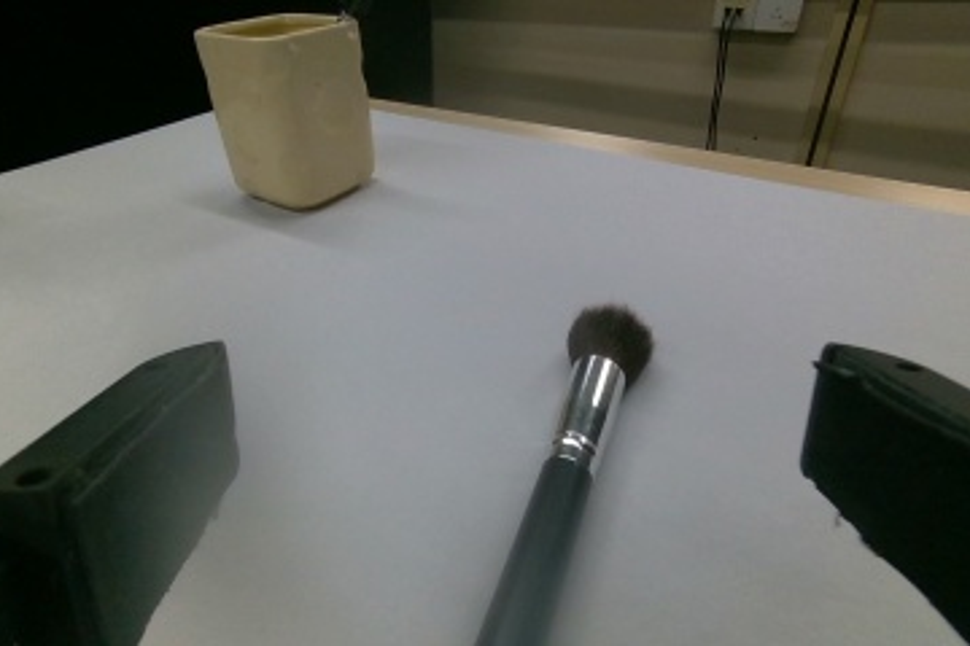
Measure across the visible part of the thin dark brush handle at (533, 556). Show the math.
Physical span ~ 1.5 cm
Endpoints: (514, 549), (564, 568)
Apparent span = sqrt((564 - 514)**2 + (568 - 549)**2) = 53 px
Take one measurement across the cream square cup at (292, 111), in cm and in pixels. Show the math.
Physical span ~ 9.5 cm
Endpoints: (220, 123), (366, 99)
Apparent span = sqrt((366 - 220)**2 + (123 - 99)**2) = 148 px
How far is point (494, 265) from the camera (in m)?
0.32
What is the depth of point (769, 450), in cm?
20.4
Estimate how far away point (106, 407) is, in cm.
6.8
